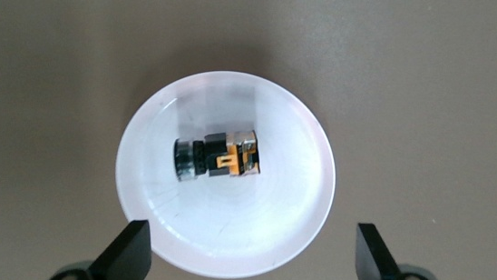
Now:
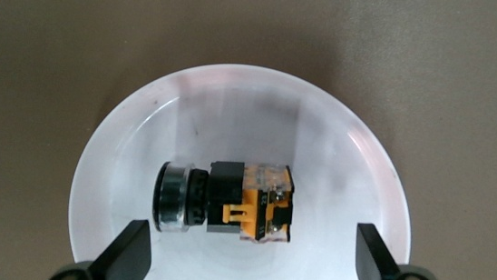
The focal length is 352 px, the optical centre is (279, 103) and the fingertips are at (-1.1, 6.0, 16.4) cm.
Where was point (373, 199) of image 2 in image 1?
[309, 141]
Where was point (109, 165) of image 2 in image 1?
[138, 149]
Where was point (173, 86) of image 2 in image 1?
[171, 92]
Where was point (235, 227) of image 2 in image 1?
[226, 170]
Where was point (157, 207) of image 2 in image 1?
[177, 166]
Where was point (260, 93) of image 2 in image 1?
[228, 86]
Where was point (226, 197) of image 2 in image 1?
[217, 153]
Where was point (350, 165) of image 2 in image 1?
[291, 123]
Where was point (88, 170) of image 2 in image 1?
[125, 154]
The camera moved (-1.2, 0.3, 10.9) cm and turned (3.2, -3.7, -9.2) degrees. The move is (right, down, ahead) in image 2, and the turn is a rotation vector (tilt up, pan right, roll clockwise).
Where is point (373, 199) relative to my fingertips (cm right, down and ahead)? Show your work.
In image 1: (309, 141)
Lens distortion: small
Corrected for the turn = (309, 141) rotated by (-3.2, 3.7, 9.2) degrees = (324, 168)
Disparity in x = 324 − 373 = -49 px
Pixels from centre = 324 − 279 = 45 px
Depth = (focal length × move right − pixels from centre × move ahead) ÷ disparity = (352 × (-1.2) − 45 × 10.9) ÷ (-49) = (-422.4 − 490.5) ÷ (-49) = -912.9 ÷ (-49) = 18.6 cm
Right of the camera = (x − centre x) × depth ÷ focal length = (373 − 279) × 18.6 ÷ 352 = 5.0 cm
Down from the camera = (y − centre y) × depth ÷ focal length = (199 − 103) × 18.6 ÷ 352 = 5.1 cm
Offset = (right, down, depth) − fingertips = (5.0, 5.1, 18.6) − (-1.1, 6.0, 16.4) = (6.1, -0.9, 2.2) cm
Between the fingers? no
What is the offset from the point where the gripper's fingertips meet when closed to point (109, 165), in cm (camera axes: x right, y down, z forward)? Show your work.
In image 1: (138, 149)
Lens distortion: small
Corrected for the turn = (138, 149) rotated by (-3.2, 3.7, 9.2) degrees = (156, 147)
Disparity in x = 156 − 109 = 47 px
Pixels from centre = 156 − 279 = -123 px
Depth = (focal length × move right − pixels from centre × move ahead) ÷ disparity = (352 × (-1.2) − (-123) × 10.9) ÷ 47 = (-422.4 − (-1340.7)) ÷ 47 = 918.3 ÷ 47 = 19.5 cm
Right of the camera = (x − centre x) × depth ÷ focal length = (109 − 279) × 19.5 ÷ 352 = -9.4 cm
Down from the camera = (y − centre y) × depth ÷ focal length = (165 − 103) × 19.5 ÷ 352 = 3.4 cm
Offset = (right, down, depth) − fingertips = (-9.4, 3.4, 19.5) − (-1.1, 6.0, 16.4) = (-8.3, -2.6, 3.1) cm
Between the fingers? no
